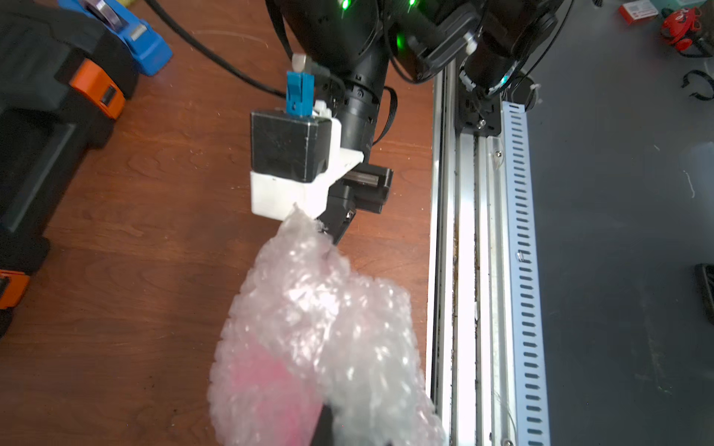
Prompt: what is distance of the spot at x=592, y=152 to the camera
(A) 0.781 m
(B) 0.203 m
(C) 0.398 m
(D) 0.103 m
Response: (C) 0.398 m

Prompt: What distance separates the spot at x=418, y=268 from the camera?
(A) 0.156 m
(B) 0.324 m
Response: (B) 0.324 m

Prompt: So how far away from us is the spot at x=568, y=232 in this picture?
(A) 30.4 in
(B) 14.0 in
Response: (B) 14.0 in

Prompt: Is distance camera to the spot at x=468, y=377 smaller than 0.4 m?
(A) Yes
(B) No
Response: (A) Yes

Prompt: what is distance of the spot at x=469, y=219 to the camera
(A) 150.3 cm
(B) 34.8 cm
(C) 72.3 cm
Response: (B) 34.8 cm

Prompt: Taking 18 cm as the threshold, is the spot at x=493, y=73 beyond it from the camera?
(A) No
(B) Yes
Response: (B) Yes

